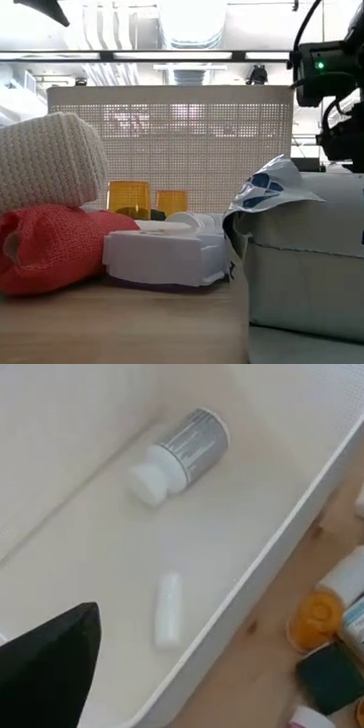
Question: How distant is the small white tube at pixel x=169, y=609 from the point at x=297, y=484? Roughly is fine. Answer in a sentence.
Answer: In the real scene, the point at x=297, y=484 and the small white tube at pixel x=169, y=609 are separated by 22 centimeters, point to point.

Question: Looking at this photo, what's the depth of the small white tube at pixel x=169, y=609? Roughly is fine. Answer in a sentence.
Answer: The small white tube at pixel x=169, y=609 has a depth from the camera of 42 centimeters.

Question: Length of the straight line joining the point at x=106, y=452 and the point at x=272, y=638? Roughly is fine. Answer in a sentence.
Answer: The point at x=106, y=452 and the point at x=272, y=638 sit about 31 centimeters from each other.

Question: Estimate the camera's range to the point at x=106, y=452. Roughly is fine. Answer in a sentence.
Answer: The distance between the lens and the point at x=106, y=452 is 52 centimeters.

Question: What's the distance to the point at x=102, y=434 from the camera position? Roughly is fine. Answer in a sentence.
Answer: By my estimate, the point at x=102, y=434 is 50 centimeters from the camera.

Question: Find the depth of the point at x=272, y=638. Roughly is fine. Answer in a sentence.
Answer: In camera coordinates, the point at x=272, y=638 has a depth of 42 centimeters.

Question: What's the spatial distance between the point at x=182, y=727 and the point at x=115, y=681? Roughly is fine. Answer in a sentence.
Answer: The point at x=182, y=727 and the point at x=115, y=681 sit about 8 centimeters from each other.

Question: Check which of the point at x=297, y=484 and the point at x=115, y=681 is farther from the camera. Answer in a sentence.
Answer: From the camera's viewpoint, the farther of the point at x=297, y=484 and the point at x=115, y=681 is the point at x=297, y=484.

